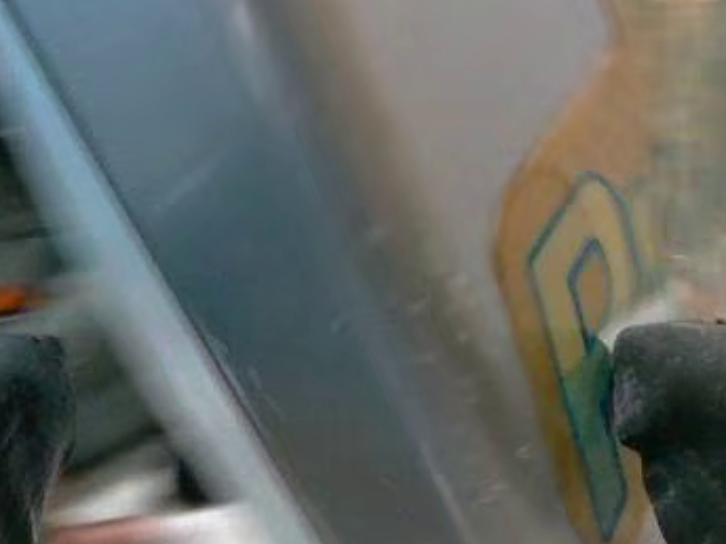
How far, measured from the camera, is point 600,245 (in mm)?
116

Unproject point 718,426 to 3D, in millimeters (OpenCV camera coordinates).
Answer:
(33, 14, 81)

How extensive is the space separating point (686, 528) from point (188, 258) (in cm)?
5.9

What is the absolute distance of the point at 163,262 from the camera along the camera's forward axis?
9.2 centimetres

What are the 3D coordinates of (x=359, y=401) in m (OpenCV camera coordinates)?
(-0.001, 0.014, 0.093)

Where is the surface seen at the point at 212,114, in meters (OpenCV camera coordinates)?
(-0.015, -0.016, 0.085)

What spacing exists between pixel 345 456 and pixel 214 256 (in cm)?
2.7

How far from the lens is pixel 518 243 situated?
0.341 ft

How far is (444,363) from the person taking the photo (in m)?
0.094

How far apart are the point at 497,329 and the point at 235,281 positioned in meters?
0.031

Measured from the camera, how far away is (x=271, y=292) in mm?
90

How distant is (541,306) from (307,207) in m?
0.035

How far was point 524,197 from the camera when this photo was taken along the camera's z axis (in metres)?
0.106

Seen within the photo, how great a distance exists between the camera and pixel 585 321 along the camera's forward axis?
11.1 centimetres

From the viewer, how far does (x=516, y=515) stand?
0.336ft

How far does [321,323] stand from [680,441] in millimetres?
38

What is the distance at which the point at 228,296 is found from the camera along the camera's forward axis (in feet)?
0.300
